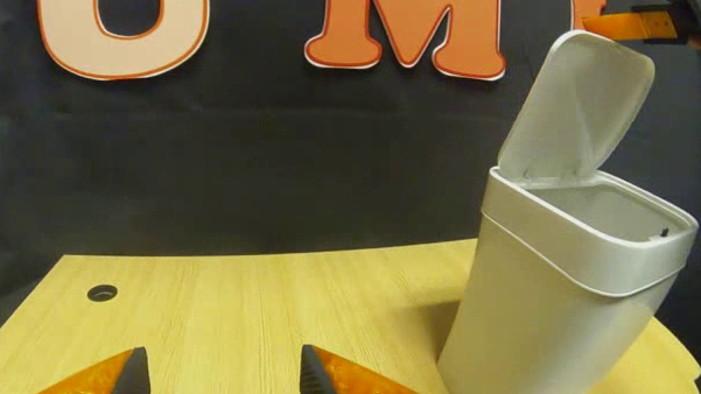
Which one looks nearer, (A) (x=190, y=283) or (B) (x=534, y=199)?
(B) (x=534, y=199)

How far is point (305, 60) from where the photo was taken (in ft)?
1.79

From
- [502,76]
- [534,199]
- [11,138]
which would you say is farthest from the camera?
[502,76]

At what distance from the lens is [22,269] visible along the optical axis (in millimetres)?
513

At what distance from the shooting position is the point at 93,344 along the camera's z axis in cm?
41.5

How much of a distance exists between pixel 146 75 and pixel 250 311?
0.47 m

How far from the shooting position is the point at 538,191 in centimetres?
40.7

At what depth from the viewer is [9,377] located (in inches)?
11.38

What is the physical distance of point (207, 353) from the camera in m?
0.47

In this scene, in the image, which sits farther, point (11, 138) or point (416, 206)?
point (416, 206)

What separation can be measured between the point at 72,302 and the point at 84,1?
58.3cm

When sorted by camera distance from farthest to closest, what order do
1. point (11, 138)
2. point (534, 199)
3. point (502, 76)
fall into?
1. point (502, 76)
2. point (11, 138)
3. point (534, 199)

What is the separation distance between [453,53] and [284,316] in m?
0.58

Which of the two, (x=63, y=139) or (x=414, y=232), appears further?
(x=414, y=232)

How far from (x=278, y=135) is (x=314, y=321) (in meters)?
0.35

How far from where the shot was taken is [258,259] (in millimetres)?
732

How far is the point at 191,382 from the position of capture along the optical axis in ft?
1.32

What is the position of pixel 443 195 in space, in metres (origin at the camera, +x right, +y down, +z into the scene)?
(0.194, -0.003, 0.754)

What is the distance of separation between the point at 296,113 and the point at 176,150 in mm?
209

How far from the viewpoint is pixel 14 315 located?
40.7 cm

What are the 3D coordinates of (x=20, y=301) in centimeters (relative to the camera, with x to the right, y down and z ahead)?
(-63.7, 25.6, 50.6)

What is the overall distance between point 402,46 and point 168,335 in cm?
64.1

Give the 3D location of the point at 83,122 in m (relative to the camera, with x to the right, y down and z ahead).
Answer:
(-0.419, -0.141, 0.477)
